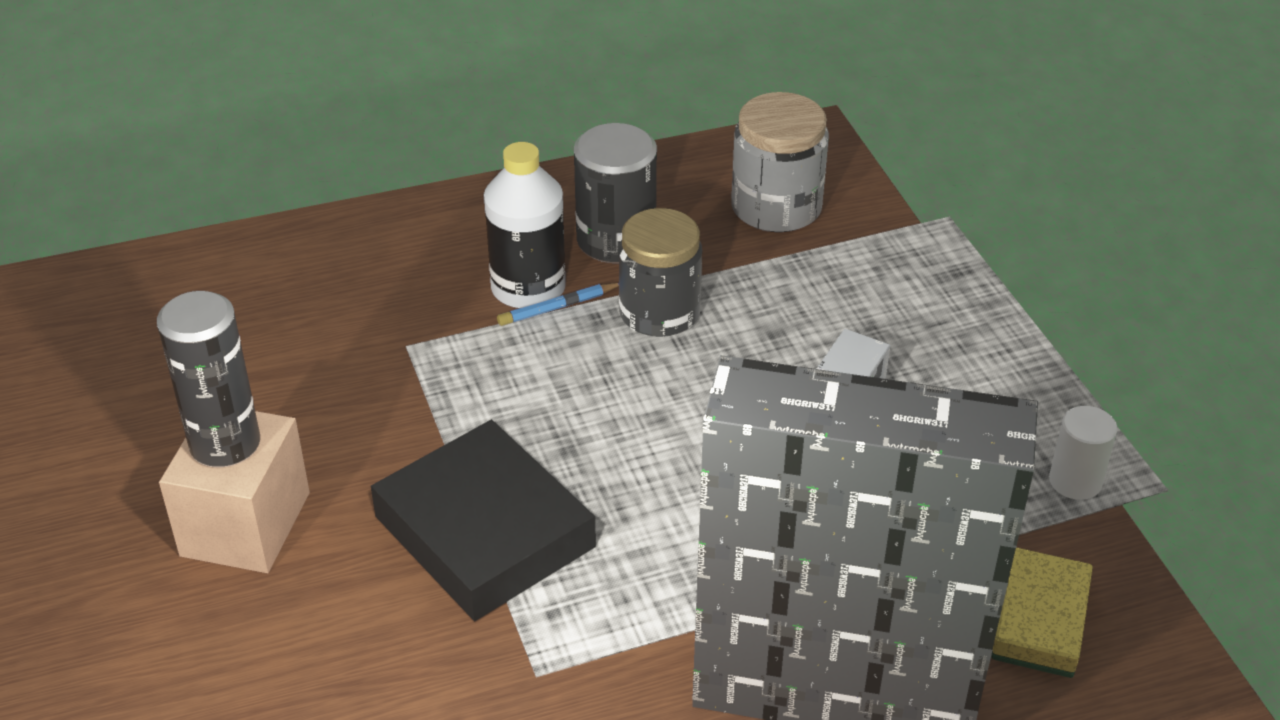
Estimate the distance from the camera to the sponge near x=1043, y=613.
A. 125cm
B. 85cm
A. 125cm
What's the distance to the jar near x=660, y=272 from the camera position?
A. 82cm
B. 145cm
B. 145cm
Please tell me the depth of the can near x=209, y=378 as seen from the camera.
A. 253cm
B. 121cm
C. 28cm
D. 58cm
B. 121cm
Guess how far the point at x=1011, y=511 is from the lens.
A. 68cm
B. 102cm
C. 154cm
B. 102cm
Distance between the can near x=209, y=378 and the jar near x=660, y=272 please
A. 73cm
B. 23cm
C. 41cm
C. 41cm
